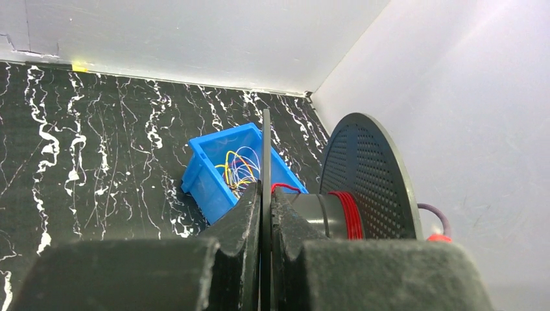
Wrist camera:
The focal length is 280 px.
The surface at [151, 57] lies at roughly 64.0 centimetres from the camera.
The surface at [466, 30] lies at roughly 64.0 centimetres from the camera.
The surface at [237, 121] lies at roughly 72.0 centimetres from the camera.
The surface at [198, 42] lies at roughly 66.1 centimetres from the camera.
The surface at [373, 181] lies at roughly 13.9 centimetres from the camera.
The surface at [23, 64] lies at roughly 51.8 centimetres from the camera.
